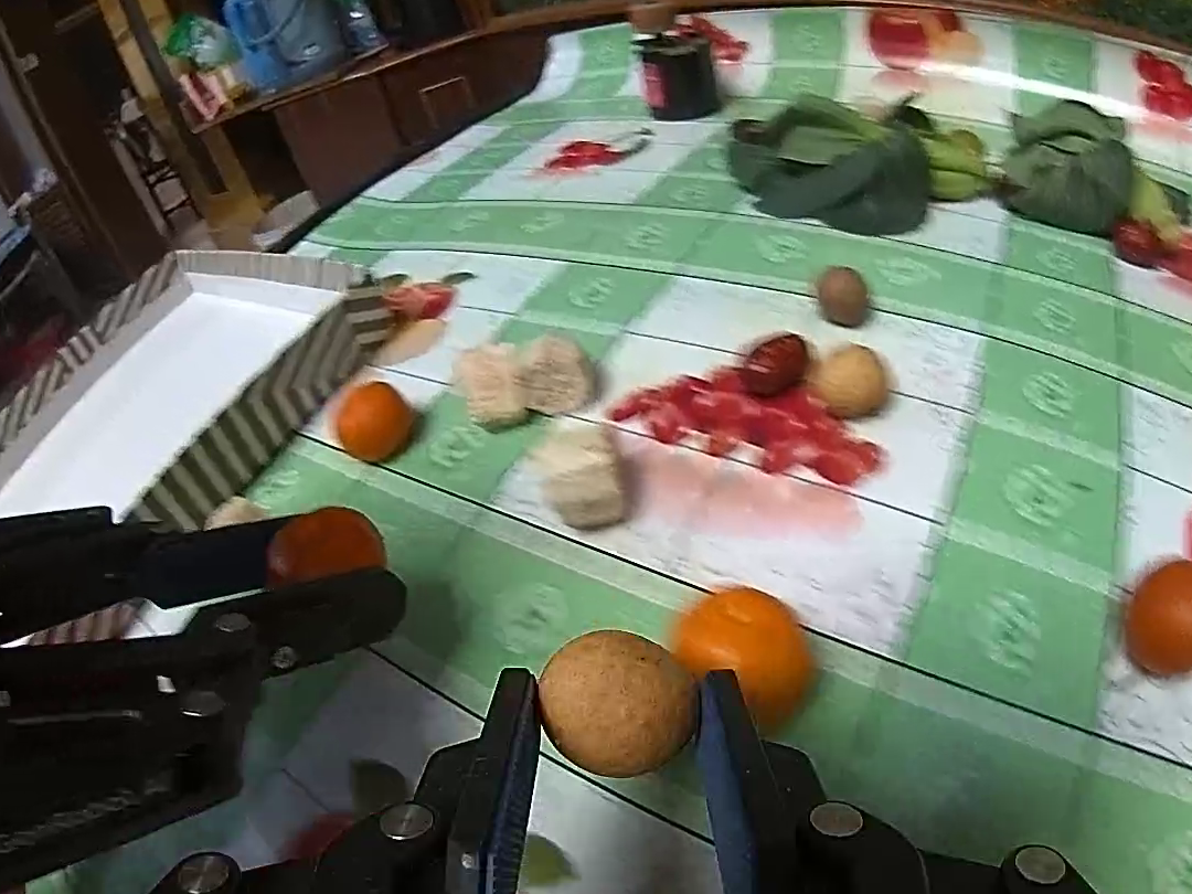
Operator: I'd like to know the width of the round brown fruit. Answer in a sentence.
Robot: I'd say 2.6 centimeters.
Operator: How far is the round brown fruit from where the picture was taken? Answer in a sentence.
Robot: I'd estimate 10.3 centimeters.
